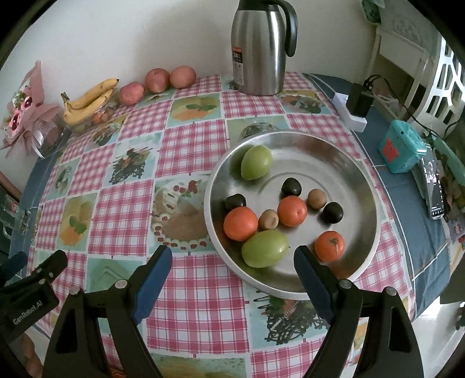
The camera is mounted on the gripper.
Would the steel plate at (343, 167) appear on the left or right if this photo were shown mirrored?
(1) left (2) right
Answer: 1
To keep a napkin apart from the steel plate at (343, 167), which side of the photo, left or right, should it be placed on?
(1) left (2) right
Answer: 1
